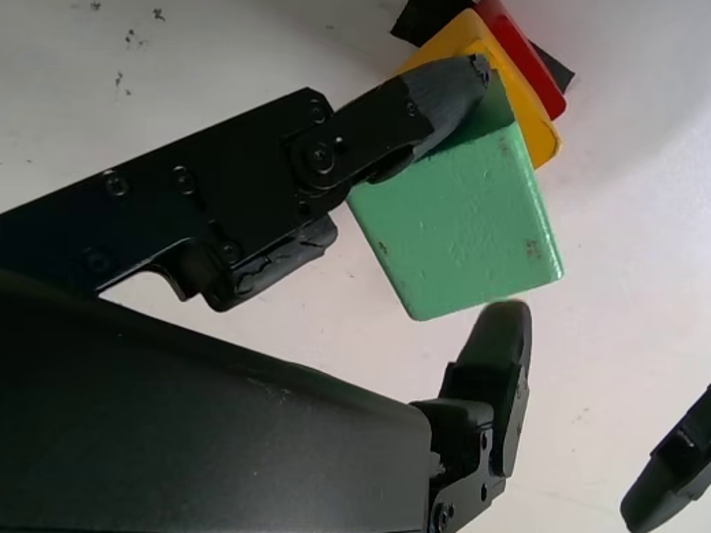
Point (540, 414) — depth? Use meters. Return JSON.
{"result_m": 0.387}
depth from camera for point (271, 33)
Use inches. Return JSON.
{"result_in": 10.2}
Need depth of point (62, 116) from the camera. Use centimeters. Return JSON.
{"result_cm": 30.0}
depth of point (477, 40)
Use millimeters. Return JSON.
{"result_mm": 170}
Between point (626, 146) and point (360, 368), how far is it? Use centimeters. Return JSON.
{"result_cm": 22.0}
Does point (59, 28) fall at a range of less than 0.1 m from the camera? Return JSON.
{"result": false}
